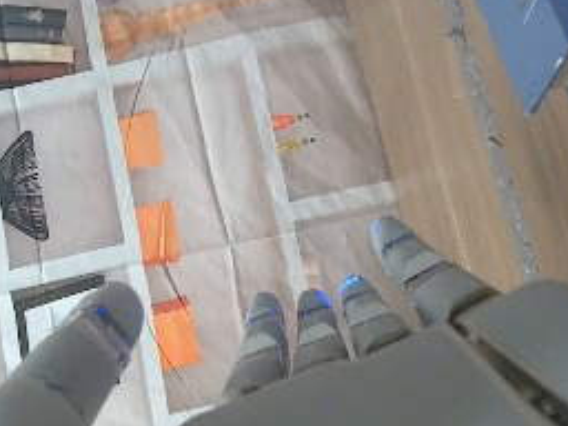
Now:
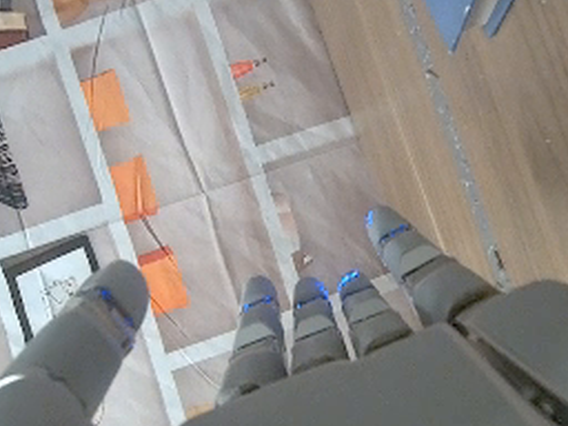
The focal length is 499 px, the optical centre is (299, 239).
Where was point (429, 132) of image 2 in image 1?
[484, 206]
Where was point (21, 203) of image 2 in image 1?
[42, 234]
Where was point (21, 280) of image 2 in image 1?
[29, 315]
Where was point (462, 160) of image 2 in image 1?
[523, 243]
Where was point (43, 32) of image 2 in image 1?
[89, 67]
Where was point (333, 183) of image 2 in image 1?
[368, 250]
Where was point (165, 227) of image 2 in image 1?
[185, 276]
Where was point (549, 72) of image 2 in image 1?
out of view
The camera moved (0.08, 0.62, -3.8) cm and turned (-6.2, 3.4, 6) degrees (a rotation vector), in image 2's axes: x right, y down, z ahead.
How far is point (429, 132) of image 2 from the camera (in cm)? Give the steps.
Match in image 1: (484, 206)
Lens distortion: small, but non-square pixels can throw off triangulation
Depth by eye ≈ 33.9 cm
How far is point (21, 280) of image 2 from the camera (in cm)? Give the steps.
Match in image 1: (29, 315)
Lens distortion: small, but non-square pixels can throw off triangulation
Depth by eye ≈ 53.6 cm
